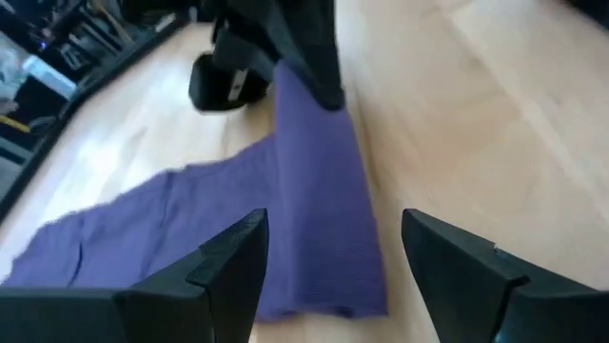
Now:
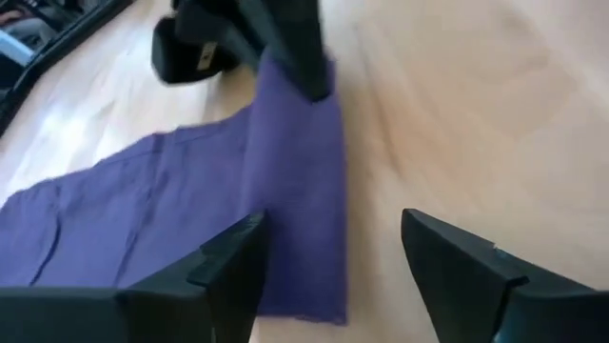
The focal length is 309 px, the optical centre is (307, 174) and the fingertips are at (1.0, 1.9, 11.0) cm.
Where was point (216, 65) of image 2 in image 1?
[243, 96]
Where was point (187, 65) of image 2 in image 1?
[220, 93]
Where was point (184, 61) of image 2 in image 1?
[217, 88]
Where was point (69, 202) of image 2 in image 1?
[92, 232]
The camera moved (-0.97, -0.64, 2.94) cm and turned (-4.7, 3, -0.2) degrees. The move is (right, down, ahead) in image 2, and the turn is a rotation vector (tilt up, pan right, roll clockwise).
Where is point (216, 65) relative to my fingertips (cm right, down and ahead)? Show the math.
Same point in image 1: (243, 96)
Lens distortion: small
Corrected for the turn = (243, 96) rotated by (4.7, -3, 0.2) degrees = (224, 67)
Shift in x = 224 - 216 = 8 px, too small to triangulate
Depth ~ 23.2 cm
Right of the camera = (x - centre x) * depth / focal length = (216 - 307) * 23.2 / 309 = -6.8 cm
Down from the camera = (y - centre y) * depth / focal length = (65 - 174) * 23.2 / 309 = -8.2 cm
Offset = (right, down, depth) - fingertips = (-6.8, -8.2, 23.2) - (1.0, 1.9, 11.0) = (-7.8, -10.1, 12.2) cm
Between the fingers? no
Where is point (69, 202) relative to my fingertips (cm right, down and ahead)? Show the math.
Same point in image 1: (92, 232)
Lens distortion: small
Corrected for the turn = (92, 232) rotated by (4.7, -3, 0.2) degrees = (70, 207)
Shift in y = 207 - 202 = 5 px, too small to triangulate
Depth ~ 25.9 cm
Right of the camera ~ -20.1 cm
Down from the camera ~ 2.4 cm
Offset = (right, down, depth) - fingertips = (-20.1, 2.4, 25.9) - (1.0, 1.9, 11.0) = (-21.1, 0.5, 14.9) cm
Between the fingers? no
